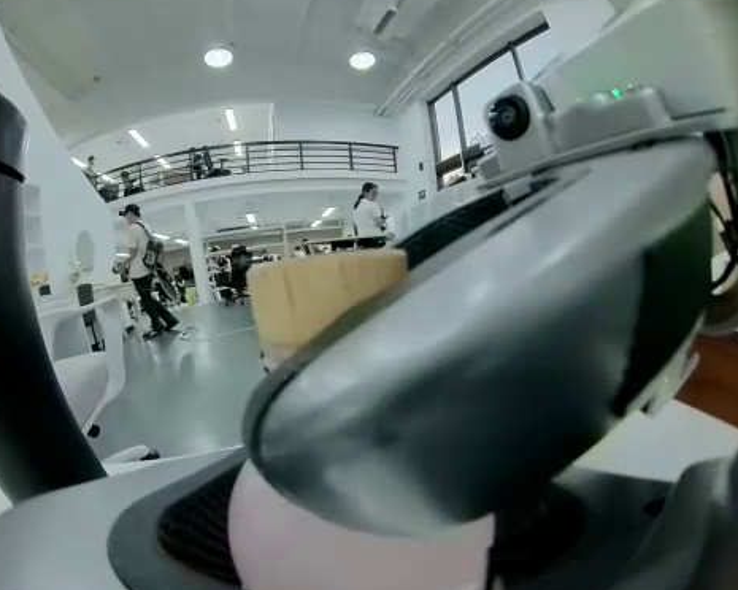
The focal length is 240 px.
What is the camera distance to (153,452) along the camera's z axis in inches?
21.57

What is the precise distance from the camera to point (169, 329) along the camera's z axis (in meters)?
2.706

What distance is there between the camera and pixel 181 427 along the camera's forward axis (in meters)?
0.801

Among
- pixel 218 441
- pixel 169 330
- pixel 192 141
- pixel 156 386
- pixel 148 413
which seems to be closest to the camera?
pixel 218 441

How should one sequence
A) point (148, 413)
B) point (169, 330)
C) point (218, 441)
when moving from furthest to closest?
1. point (169, 330)
2. point (148, 413)
3. point (218, 441)

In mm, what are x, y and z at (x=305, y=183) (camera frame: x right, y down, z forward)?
(-1484, -2715, 5499)

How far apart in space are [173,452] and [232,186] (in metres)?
5.642

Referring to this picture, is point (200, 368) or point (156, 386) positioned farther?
point (200, 368)

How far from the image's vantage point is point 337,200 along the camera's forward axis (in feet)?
20.836

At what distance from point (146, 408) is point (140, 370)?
81.7 cm

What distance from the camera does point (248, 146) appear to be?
16.660 ft

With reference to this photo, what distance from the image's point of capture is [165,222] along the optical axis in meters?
4.796

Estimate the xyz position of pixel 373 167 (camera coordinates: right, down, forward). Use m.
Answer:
(0.145, -3.484, 6.278)

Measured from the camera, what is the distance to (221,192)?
4.705 metres

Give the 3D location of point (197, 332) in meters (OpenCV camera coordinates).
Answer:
(-2.098, 0.401, 2.519)

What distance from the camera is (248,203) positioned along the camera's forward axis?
17.776ft

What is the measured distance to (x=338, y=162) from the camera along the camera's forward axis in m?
5.878

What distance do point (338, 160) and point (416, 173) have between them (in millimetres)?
1998

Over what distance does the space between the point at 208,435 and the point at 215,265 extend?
5536mm

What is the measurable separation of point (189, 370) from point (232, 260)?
3680mm

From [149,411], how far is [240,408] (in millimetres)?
565

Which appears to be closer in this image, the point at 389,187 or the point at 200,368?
the point at 200,368
